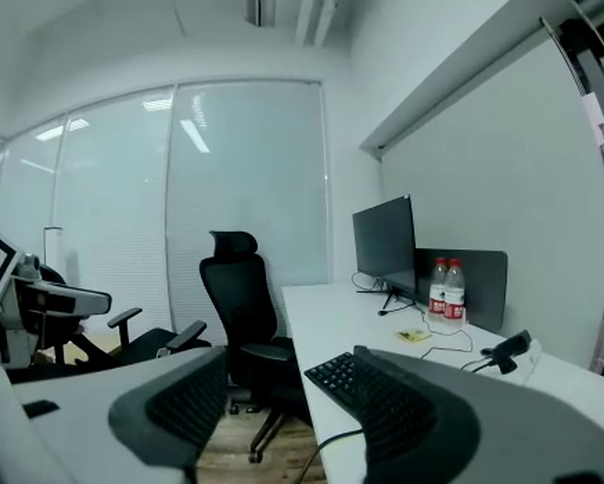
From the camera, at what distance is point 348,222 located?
144.9 cm

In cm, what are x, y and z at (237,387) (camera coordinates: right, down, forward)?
(-43.1, 100.3, 122.6)

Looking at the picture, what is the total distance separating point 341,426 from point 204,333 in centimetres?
129.2

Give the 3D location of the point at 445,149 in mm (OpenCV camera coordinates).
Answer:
(690, -442, 858)

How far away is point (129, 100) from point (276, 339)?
7.021 feet

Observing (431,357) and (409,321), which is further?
(409,321)

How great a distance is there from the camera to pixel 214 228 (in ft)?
4.268

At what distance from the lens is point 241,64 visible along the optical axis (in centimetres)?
132.7

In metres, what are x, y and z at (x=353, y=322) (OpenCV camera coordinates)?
(0.188, 0.287, 0.715)

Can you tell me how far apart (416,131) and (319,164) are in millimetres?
668

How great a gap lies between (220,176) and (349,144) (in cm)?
95.2

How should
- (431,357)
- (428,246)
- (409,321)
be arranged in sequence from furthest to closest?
1. (428,246)
2. (409,321)
3. (431,357)

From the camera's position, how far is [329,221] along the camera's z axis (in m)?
1.446

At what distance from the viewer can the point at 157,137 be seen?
48.36 inches

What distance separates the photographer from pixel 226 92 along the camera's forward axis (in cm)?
131.8

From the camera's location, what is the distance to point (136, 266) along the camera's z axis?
119.9cm

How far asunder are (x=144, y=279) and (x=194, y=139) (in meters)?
1.041

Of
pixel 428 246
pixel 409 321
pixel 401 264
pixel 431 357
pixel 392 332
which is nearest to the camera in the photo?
pixel 431 357

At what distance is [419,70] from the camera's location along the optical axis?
75.3 cm

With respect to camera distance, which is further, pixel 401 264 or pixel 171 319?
pixel 171 319

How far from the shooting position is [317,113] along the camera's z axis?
144.7cm

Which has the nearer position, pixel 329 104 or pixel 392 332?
pixel 392 332

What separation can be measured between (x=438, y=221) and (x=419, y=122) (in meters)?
0.568
